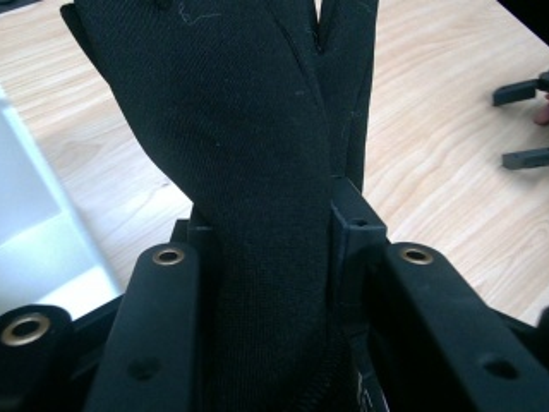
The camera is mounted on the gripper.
In camera coordinates, the spot at pixel (138, 297) has a depth of 63 mm.
In terms of distance to the camera, between the spot at pixel (489, 232) and the spot at pixel (110, 163) the larger belongs to the spot at pixel (489, 232).
Relative to the camera, the spot at pixel (460, 81) sits at a depth of 455 mm.
The camera is separated from the spot at pixel (417, 285) by 69 mm.
In this image, the depth of the spot at pixel (93, 76) is roughly 344 mm.
The distance from the camera to the spot at pixel (508, 78) is 477 mm.
